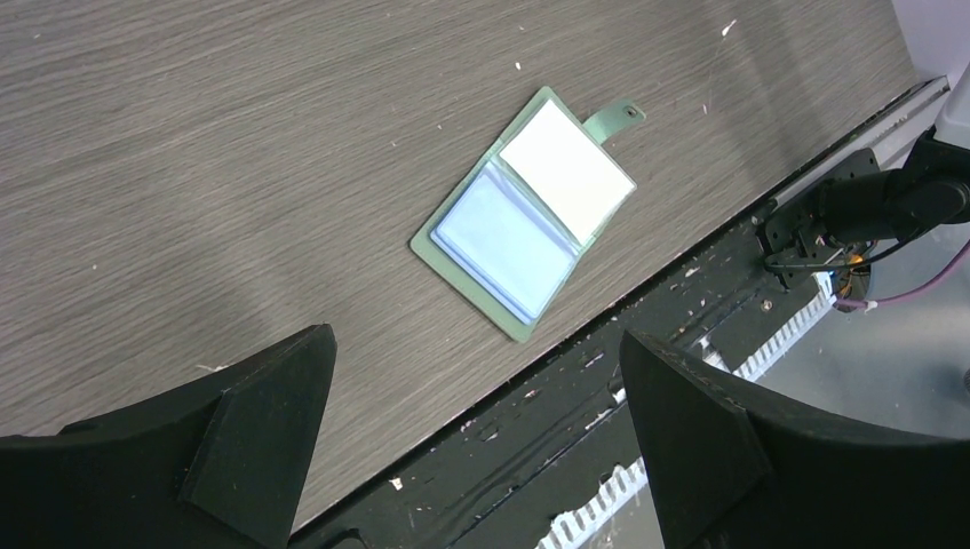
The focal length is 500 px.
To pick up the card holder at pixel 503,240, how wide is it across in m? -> 0.101 m
